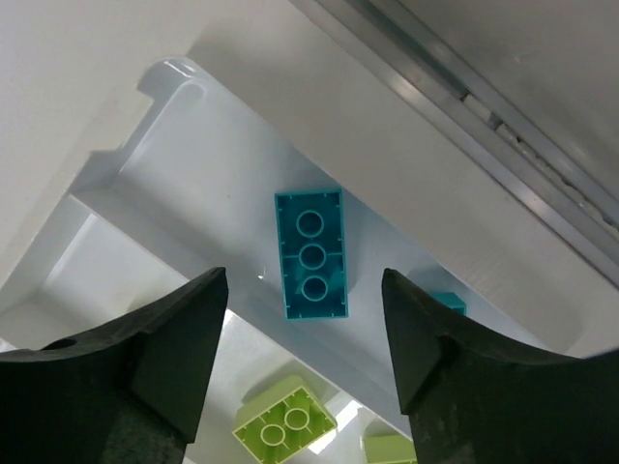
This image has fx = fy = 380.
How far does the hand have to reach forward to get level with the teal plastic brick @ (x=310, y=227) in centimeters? 3.7 centimeters
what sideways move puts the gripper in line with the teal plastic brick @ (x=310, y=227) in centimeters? right: 0.2 centimeters
